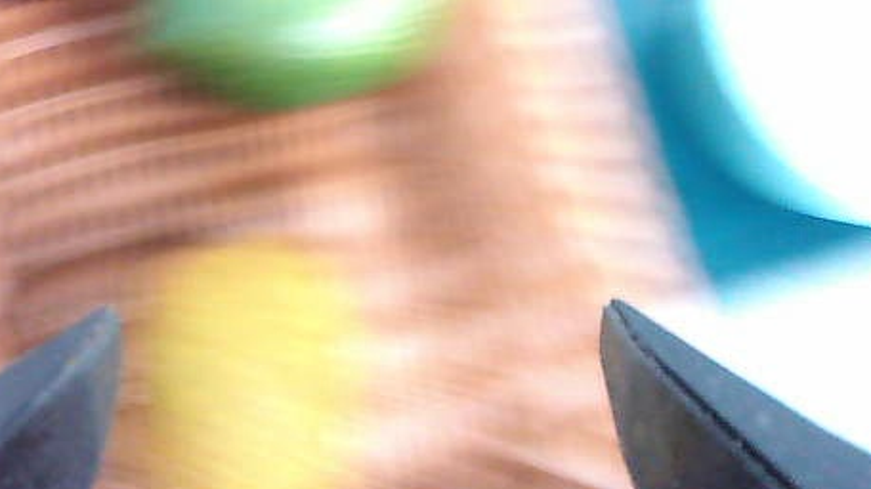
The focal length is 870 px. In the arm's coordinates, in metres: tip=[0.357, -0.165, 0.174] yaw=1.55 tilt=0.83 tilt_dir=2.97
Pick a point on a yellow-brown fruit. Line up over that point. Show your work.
Yellow-brown fruit: at (251, 379)
Where the gripper would land: (306, 421)
Gap right in the picture ≈ -0.014 m
Gap up in the picture ≈ 0.009 m
Picture right, in the arm's axes = (cos(yaw), sin(yaw)) = (cos(1.55), sin(1.55)) = (0.021, 1.000)
Picture up, in the arm's axes = (-sin(yaw), cos(yaw)) = (-1.000, 0.021)
Move = gap right × picture right + gap up × picture up = -0.014 × (0.021, 1.000) + 0.009 × (-1.000, 0.021) = (-0.009, -0.014) m
New position = tip + move = (0.357, -0.165) + (-0.009, -0.014) = (0.348, -0.179) m
Distance to move = √((-0.009)² + (-0.014)²) = 0.017 m
Lined up before the move (within 0.02 m)? 0.017 < 0.02, so yes
